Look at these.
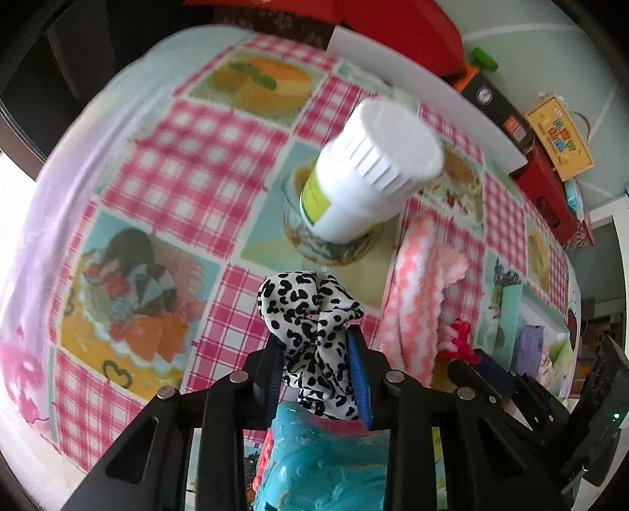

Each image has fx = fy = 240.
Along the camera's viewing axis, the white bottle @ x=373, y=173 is 9.4 centimetres out.
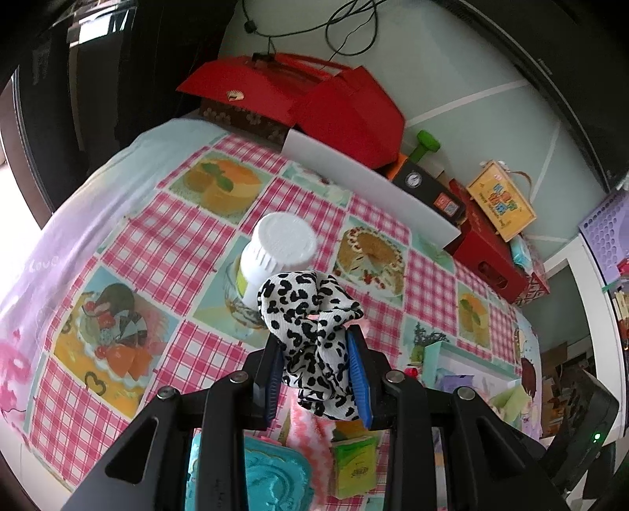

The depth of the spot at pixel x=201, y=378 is 18.5 centimetres.
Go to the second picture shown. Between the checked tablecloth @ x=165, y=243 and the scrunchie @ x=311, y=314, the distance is 20.0 centimetres.
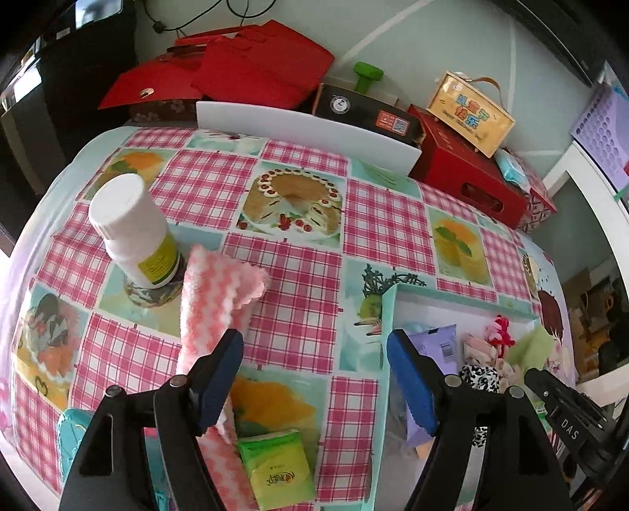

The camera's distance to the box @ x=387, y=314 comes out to 20.2 centimetres.
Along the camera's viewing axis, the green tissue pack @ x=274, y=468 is 12.3 centimetres out.
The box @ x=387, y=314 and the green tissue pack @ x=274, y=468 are 15.6 centimetres apart.
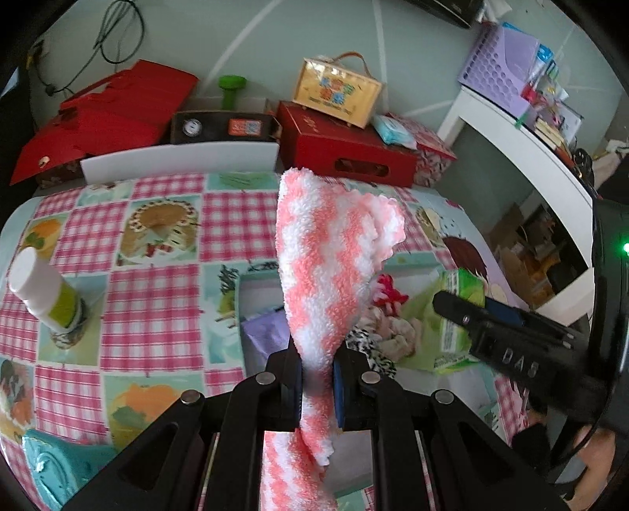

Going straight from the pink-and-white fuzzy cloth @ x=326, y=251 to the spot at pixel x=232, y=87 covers 59.1 centimetres.
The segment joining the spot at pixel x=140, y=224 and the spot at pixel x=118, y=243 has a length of 4.2 centimetres.
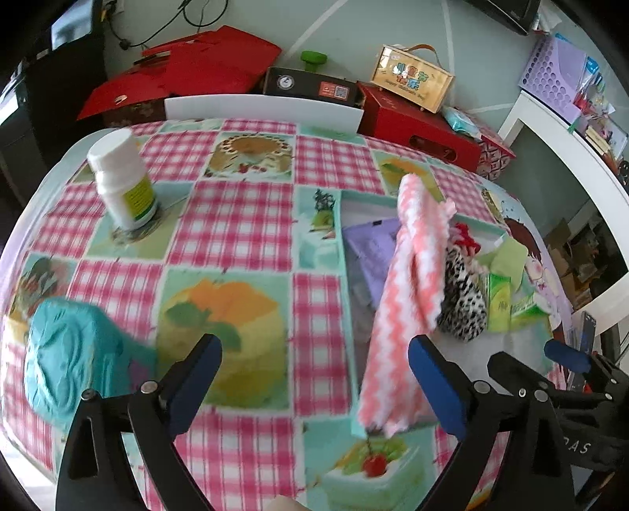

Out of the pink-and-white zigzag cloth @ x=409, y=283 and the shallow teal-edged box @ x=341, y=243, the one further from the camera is the shallow teal-edged box.
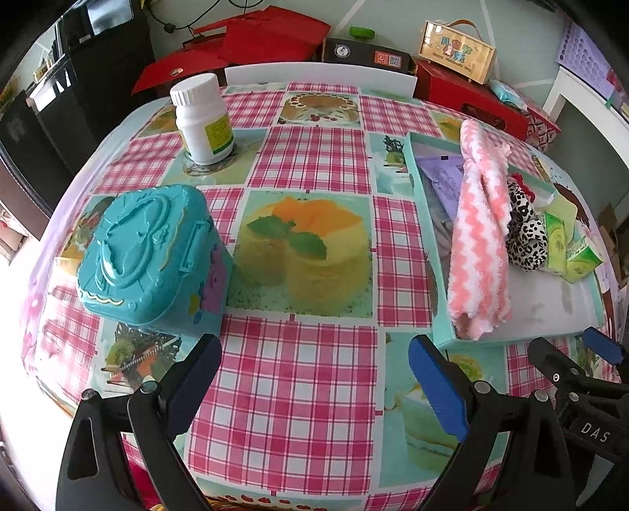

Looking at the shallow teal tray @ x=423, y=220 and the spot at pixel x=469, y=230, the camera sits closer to the spot at pixel x=469, y=230.
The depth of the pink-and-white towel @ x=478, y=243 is 12.8 centimetres.
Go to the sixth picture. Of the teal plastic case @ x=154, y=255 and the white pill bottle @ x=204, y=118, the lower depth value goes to the teal plastic case.
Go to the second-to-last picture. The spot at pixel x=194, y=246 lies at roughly 20.7 centimetres from the camera.
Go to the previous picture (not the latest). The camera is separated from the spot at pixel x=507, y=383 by 9.1 centimetres.
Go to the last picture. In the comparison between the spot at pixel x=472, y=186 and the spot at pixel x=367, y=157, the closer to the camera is the spot at pixel x=472, y=186.
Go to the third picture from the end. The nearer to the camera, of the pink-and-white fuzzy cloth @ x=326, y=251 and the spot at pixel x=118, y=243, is the pink-and-white fuzzy cloth @ x=326, y=251.
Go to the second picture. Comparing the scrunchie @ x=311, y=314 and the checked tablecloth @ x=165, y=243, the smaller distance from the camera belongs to the scrunchie.
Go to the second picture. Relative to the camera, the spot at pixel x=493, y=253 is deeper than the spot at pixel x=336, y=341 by 37.5 centimetres.
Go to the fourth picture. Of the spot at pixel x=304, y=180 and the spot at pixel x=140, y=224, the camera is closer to the spot at pixel x=304, y=180.
